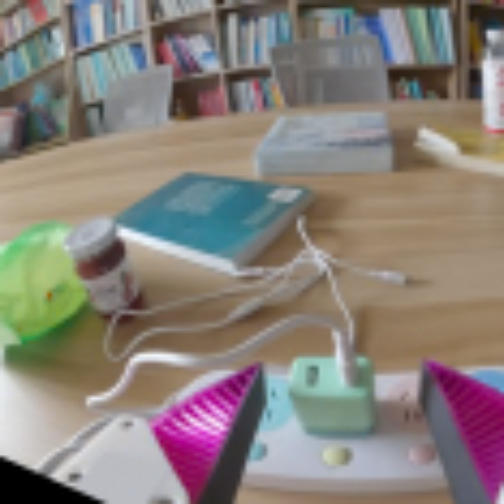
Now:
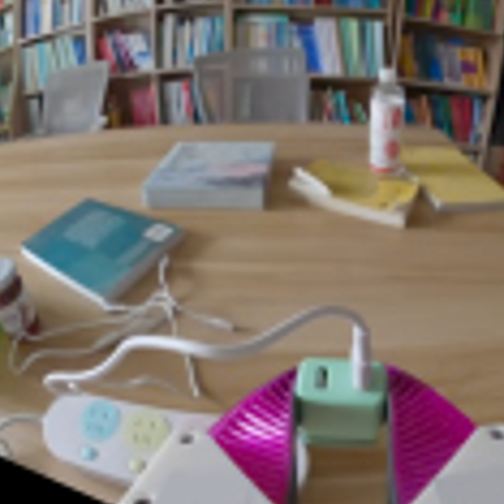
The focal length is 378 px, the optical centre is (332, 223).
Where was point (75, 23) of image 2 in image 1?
[131, 30]
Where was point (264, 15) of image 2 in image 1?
[330, 8]
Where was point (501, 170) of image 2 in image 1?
out of view
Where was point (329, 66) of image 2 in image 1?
[401, 56]
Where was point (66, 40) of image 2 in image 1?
[123, 48]
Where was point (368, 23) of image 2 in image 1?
[434, 10]
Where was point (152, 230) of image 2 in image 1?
[277, 192]
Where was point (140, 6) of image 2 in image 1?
[198, 8]
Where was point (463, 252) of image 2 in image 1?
out of view
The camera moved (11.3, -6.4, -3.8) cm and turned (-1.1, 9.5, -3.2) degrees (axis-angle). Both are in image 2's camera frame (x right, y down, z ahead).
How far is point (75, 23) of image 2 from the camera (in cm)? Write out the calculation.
Match in image 1: (131, 30)
Lens distortion: too large to triangulate
Depth ≈ 148.1 cm
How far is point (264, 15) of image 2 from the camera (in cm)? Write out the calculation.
Match in image 1: (330, 8)
Lens distortion: too large to triangulate
Depth ≈ 166.5 cm
